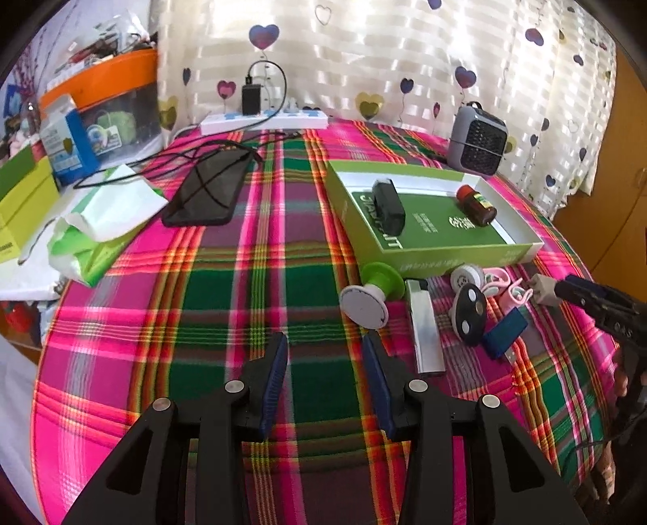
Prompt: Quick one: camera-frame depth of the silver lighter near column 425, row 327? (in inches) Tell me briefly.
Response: It's 6.1 in away.

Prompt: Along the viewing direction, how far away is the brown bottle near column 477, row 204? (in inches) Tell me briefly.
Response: Maybe 9.9 in.

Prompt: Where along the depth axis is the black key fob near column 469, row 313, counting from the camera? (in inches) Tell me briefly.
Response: Roughly 6.1 in from the viewpoint.

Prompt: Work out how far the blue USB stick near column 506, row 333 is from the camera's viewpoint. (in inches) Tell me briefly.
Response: 5.9 in, roughly.

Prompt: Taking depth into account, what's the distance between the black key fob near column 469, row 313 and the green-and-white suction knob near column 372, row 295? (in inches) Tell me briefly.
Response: Straight line: 3.1 in.

